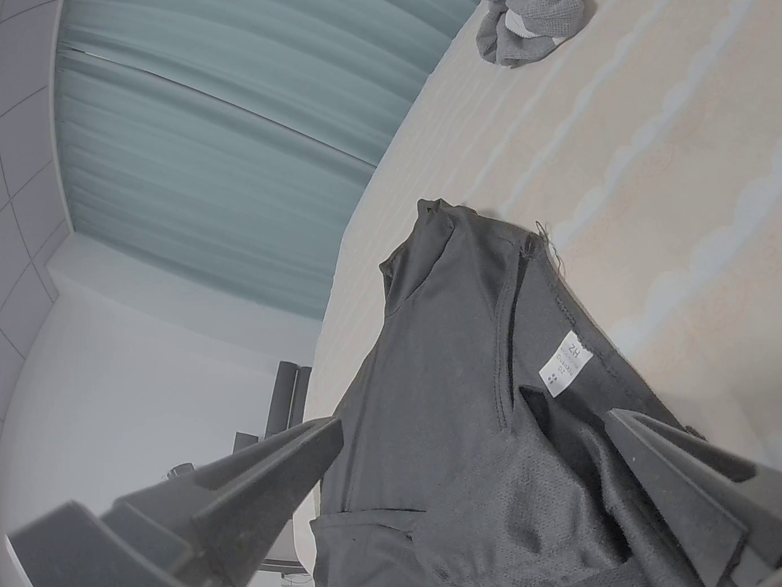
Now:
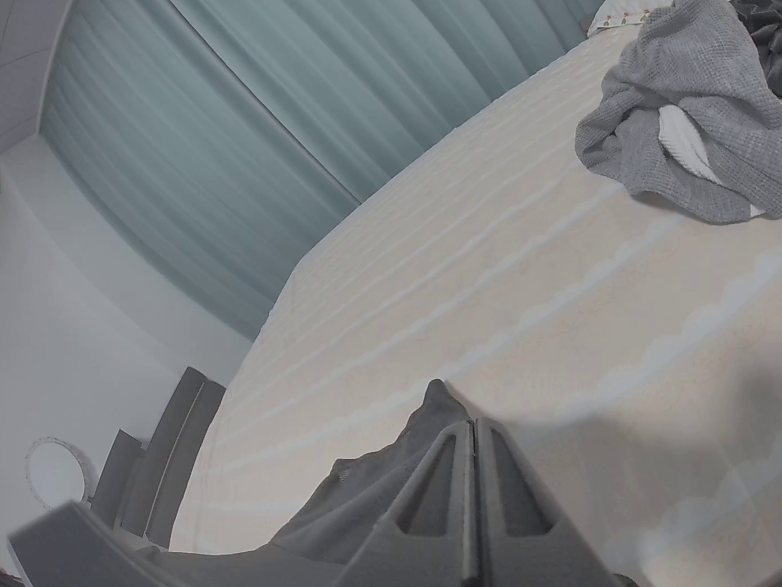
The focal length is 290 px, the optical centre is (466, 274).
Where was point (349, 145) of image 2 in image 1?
[350, 124]
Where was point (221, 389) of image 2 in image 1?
[311, 367]
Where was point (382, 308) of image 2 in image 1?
[402, 205]
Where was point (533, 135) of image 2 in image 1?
[471, 57]
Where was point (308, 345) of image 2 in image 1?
[366, 261]
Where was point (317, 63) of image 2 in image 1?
[298, 68]
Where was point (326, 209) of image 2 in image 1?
[349, 185]
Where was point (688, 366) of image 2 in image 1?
[520, 127]
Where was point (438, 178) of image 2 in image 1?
[422, 116]
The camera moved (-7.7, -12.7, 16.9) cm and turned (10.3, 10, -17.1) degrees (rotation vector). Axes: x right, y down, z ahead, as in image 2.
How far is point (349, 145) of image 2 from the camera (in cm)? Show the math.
Same point in image 1: (350, 124)
Lens distortion: too large to triangulate
Estimated depth ≈ 122.6 cm
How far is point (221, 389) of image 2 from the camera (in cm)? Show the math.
Same point in image 1: (311, 367)
Lens distortion: too large to triangulate
Estimated depth ≈ 162.7 cm
